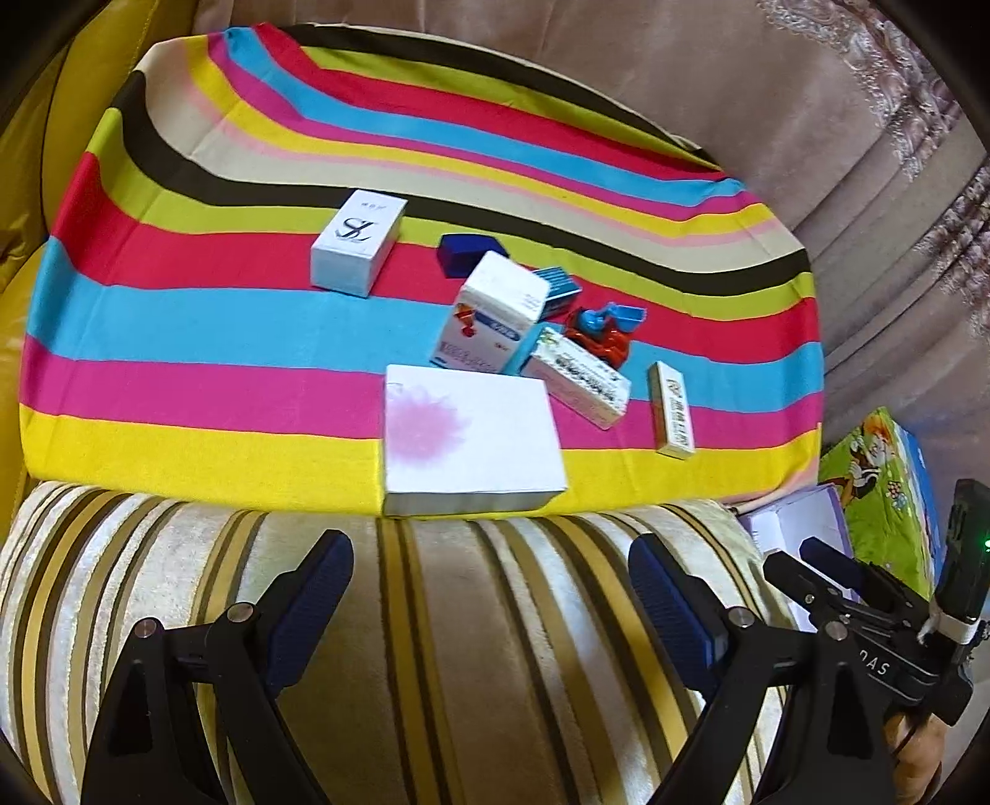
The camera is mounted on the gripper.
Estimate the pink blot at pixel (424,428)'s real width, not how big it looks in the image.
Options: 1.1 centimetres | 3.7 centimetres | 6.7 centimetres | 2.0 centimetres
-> 3.7 centimetres
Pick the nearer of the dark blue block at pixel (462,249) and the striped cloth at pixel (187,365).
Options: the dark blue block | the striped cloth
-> the striped cloth
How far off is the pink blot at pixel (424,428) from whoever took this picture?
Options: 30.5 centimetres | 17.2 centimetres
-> 17.2 centimetres
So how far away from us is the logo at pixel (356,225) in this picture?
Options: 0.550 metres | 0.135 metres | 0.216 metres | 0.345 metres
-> 0.216 metres
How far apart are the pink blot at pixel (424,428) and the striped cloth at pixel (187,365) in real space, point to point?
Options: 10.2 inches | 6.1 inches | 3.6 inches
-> 6.1 inches
